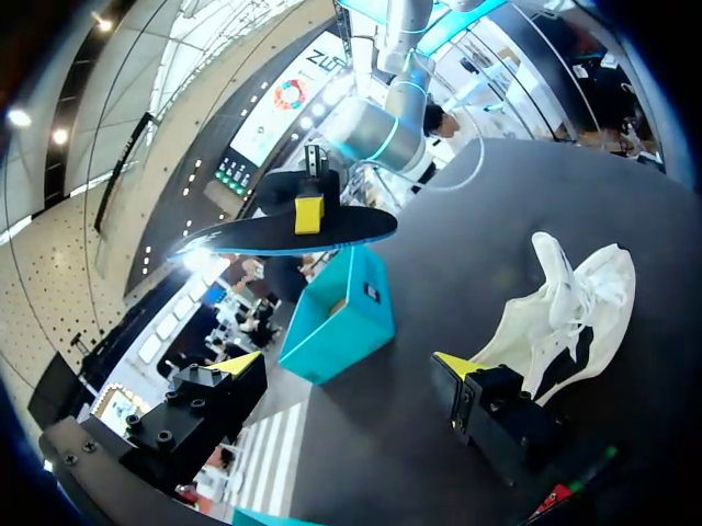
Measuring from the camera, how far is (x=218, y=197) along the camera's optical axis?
6.014 metres

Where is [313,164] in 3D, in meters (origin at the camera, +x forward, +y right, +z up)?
(0.250, -0.042, 0.121)

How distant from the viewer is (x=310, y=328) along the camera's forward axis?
0.768 m

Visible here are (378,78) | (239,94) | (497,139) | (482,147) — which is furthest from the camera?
(378,78)

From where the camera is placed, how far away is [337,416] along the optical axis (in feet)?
1.476

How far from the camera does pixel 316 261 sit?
7.918 feet

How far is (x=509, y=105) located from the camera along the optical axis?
934 millimetres

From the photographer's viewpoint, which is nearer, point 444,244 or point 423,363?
point 423,363

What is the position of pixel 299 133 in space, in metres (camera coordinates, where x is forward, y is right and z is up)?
(5.537, -1.354, 3.746)

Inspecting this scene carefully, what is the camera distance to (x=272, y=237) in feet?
0.635

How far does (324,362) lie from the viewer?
54.8 centimetres

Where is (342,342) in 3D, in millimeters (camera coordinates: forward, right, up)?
(509, -14, -168)

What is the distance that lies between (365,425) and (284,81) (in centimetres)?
698.8

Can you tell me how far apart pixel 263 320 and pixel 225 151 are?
15.968 feet

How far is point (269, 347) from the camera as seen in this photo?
4.846 metres

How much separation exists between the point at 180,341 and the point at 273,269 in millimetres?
4432

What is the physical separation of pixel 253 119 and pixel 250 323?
5.364 meters

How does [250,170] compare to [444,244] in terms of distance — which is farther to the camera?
[250,170]

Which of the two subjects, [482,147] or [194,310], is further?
[194,310]

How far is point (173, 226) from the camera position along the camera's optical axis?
214.18 inches

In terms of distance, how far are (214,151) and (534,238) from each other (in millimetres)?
6948

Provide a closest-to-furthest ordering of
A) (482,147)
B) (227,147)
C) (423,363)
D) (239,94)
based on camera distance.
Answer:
1. (423,363)
2. (482,147)
3. (239,94)
4. (227,147)

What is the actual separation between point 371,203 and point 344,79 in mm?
4706
